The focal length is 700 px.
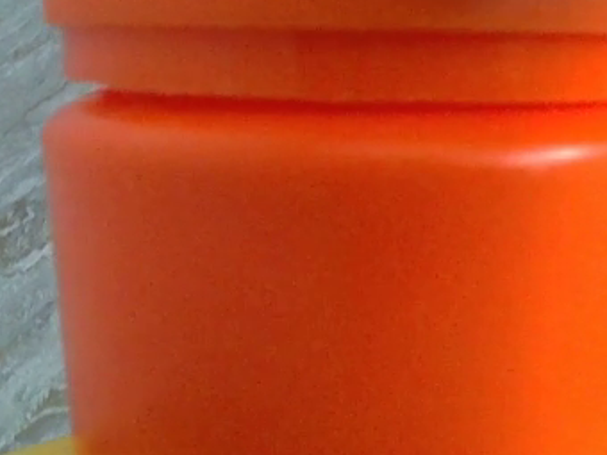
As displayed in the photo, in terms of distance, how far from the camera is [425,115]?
43 mm

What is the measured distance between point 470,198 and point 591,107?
12 millimetres

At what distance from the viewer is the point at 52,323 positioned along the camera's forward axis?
35.8cm

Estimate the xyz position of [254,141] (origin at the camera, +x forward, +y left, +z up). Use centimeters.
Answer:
(4.3, 0.3, 0.5)

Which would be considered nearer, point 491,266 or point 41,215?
point 491,266

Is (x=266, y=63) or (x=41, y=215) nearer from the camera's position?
(x=266, y=63)

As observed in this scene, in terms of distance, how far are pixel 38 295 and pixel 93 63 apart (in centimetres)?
34.0

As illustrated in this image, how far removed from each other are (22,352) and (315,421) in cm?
33.5

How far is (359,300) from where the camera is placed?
4.3cm

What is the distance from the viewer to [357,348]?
0.044 m

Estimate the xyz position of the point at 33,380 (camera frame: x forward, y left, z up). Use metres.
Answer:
(0.341, 0.125, -0.071)

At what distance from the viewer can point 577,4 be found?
1.60 inches

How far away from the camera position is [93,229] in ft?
0.166

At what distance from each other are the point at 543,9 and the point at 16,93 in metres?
0.461

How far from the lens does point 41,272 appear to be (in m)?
0.375

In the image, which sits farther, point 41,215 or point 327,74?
point 41,215

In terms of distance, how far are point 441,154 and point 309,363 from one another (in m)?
0.016

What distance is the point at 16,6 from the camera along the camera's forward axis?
0.504m

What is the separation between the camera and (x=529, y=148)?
1.59 inches

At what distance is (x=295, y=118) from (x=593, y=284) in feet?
0.070

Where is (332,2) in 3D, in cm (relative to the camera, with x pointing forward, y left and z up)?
(4.1, -0.2, 1.3)
